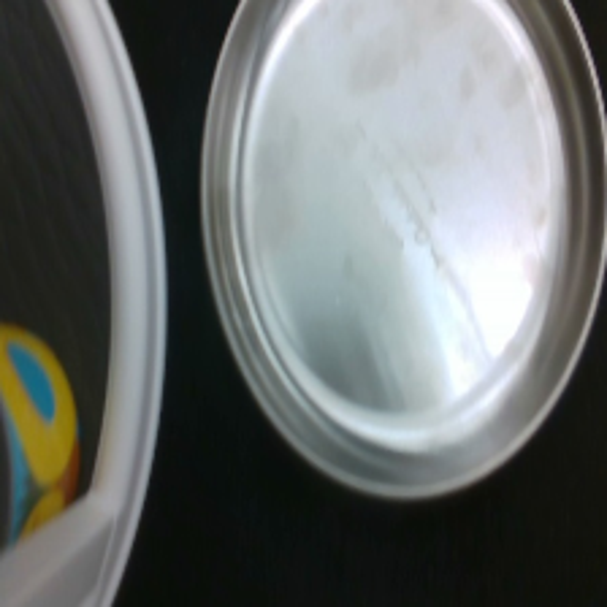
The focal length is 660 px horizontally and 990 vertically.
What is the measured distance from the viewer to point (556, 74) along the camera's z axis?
0.283 metres

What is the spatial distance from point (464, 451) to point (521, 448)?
24mm

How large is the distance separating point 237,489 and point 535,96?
0.550ft

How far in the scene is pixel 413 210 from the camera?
0.283 meters

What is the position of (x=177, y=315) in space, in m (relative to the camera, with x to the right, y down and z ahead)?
(-0.057, 0.003, 0.281)

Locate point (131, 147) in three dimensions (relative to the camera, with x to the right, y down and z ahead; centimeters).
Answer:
(-7.0, -4.0, 25.8)

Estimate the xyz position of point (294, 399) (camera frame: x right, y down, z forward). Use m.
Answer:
(-0.008, 0.027, 0.277)

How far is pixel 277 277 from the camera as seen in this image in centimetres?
28.1

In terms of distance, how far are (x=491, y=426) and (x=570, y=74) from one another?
0.104m

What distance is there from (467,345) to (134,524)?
142 millimetres

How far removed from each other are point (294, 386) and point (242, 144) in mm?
71

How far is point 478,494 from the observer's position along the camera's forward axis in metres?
0.280

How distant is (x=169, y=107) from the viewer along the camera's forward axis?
0.933 ft

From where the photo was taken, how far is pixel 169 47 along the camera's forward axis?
0.936 feet

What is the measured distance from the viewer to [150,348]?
259 millimetres

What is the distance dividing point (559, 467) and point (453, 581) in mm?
54

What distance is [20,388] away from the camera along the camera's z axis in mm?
229

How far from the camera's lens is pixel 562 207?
28.4 centimetres
